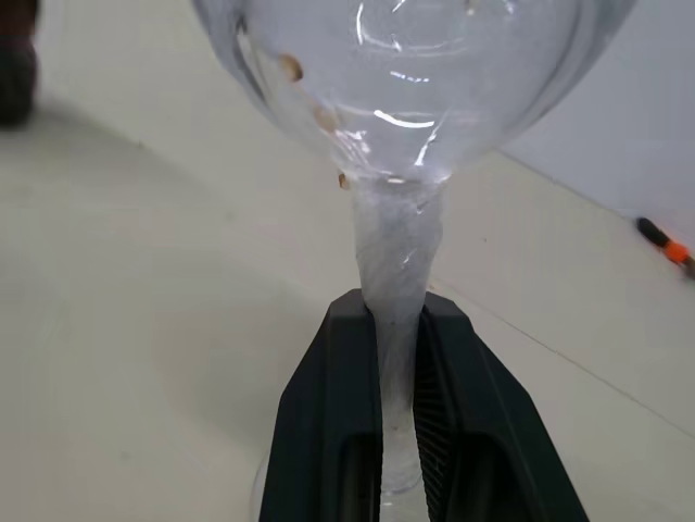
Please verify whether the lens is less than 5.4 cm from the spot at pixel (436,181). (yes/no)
no
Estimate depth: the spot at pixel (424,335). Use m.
0.075
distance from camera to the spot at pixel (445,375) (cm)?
6.7
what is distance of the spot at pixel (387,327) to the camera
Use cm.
7.9
